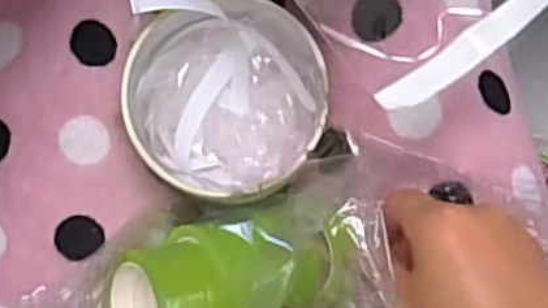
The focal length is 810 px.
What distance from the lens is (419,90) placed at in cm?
29.4

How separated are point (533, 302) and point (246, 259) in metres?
0.14

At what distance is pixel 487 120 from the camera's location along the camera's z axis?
422mm

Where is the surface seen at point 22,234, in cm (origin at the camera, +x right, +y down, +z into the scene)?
(-12.7, 4.1, 40.5)

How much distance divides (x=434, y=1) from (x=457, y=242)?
13.7 centimetres

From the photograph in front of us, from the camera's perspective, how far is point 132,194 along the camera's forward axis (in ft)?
1.39

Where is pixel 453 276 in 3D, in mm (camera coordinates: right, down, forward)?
(73, 50, 345)

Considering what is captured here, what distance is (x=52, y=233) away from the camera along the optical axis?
0.41 m

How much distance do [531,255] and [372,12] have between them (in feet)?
0.47

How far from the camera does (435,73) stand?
29.7 cm

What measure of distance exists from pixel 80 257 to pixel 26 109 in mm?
80

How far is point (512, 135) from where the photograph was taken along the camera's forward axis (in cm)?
43.6

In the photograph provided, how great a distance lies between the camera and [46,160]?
1.322ft

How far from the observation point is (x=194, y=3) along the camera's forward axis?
388 millimetres

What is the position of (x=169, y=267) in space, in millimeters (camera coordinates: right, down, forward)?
(-50, 54, 390)

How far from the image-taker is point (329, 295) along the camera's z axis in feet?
1.43
